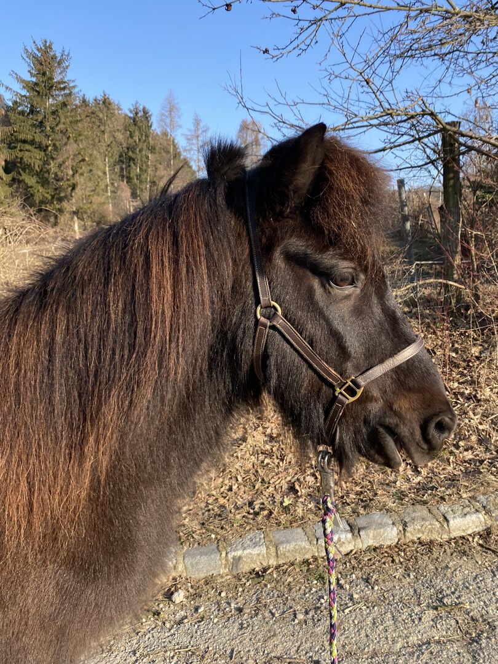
1. Tell me the distance between the camera and the wooden fence post @ (450, 200). [meters] Leave out the unit.
3.30
2. Determine whether the wooden fence post @ (450, 200) is narrower than 0.23 m. (Y/N)
Y
